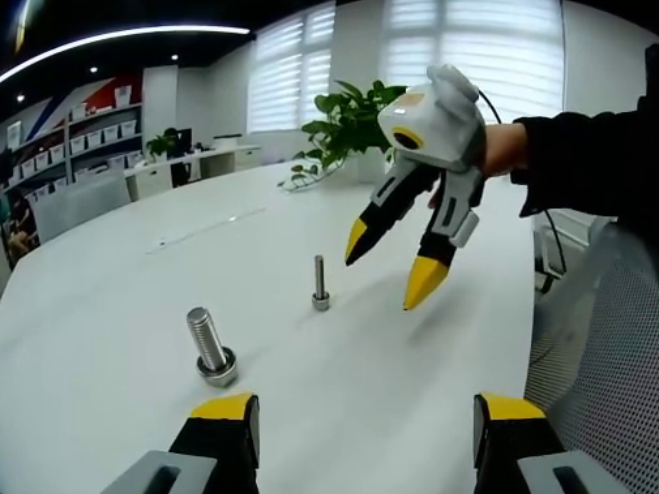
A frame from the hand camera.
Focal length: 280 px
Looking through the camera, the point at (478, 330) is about 25.2 centimetres away.
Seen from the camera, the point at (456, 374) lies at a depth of 20.1 centimetres.
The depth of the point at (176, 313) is 27.8 centimetres.
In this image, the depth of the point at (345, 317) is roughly 27.9 centimetres.
